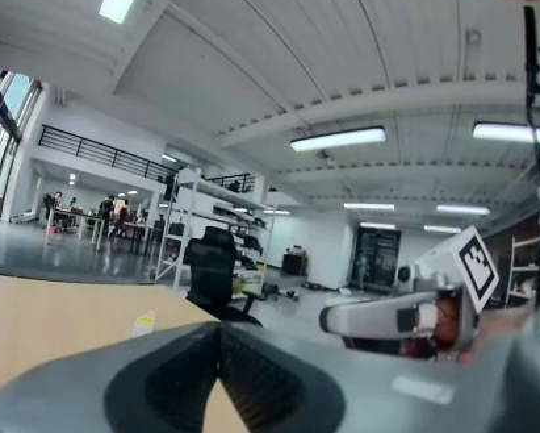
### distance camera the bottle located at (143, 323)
From the lens, the bottle located at (143, 323) is about 0.48 metres away.

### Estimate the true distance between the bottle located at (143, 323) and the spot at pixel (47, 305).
In the real scene, the bottle located at (143, 323) and the spot at pixel (47, 305) are separated by 0.39 metres, point to point.

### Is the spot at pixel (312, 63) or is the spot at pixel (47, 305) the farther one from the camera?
Of the spot at pixel (312, 63) and the spot at pixel (47, 305), the one with the larger depth is the spot at pixel (312, 63).

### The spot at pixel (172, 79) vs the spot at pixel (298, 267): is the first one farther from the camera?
no

